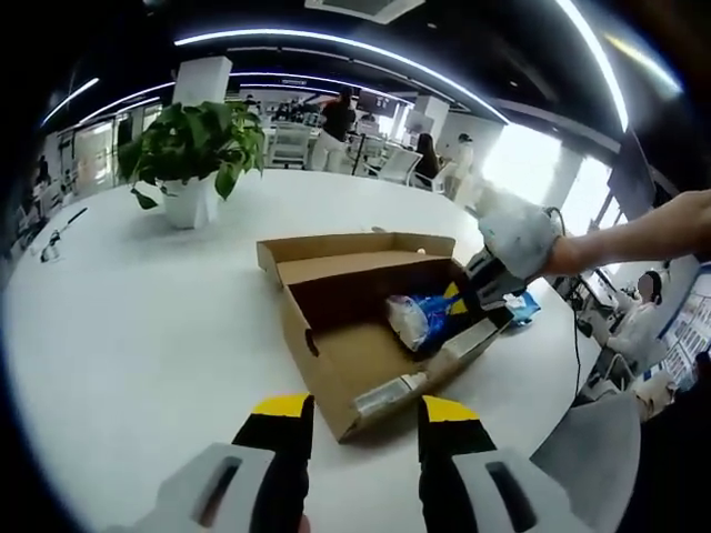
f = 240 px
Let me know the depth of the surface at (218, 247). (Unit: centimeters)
Maybe 38.6 cm.

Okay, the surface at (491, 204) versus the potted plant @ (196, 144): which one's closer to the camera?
The potted plant @ (196, 144), I think.

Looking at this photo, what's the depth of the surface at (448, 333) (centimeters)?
Looks like 31.9 cm.

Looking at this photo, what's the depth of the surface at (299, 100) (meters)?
The camera is 4.349 m from the surface at (299, 100).

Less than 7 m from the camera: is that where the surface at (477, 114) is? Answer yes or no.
Yes.

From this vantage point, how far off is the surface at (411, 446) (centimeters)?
It's roughly 21.3 cm from the lens.

